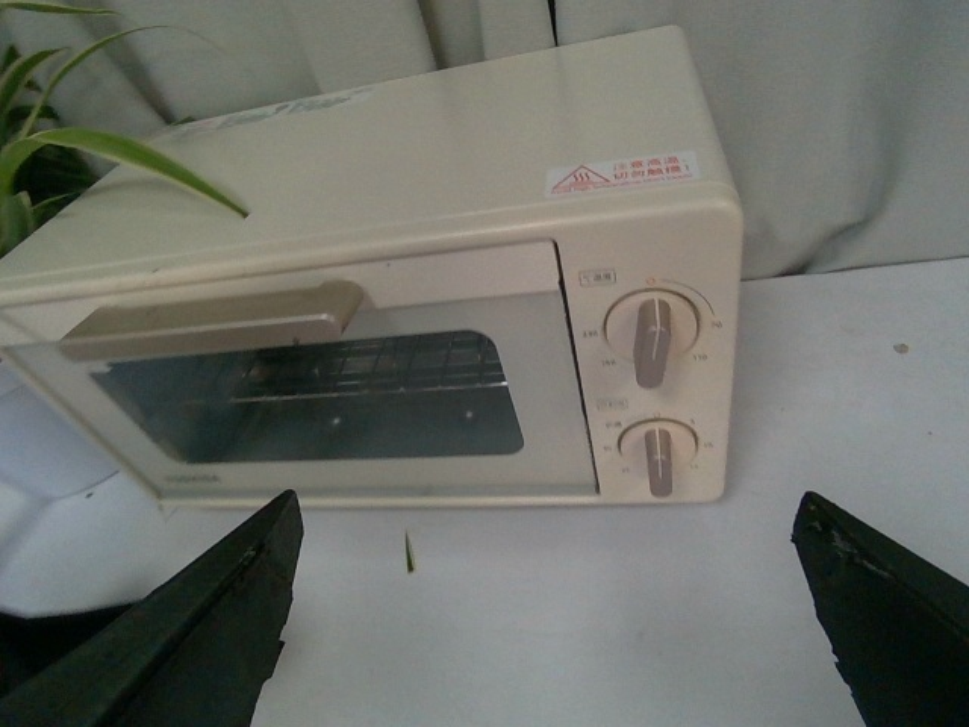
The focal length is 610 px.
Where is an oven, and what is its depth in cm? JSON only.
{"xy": [380, 273], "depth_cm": 23.3}
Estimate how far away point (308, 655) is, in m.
0.324
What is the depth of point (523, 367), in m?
0.259
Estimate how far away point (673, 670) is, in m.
0.282
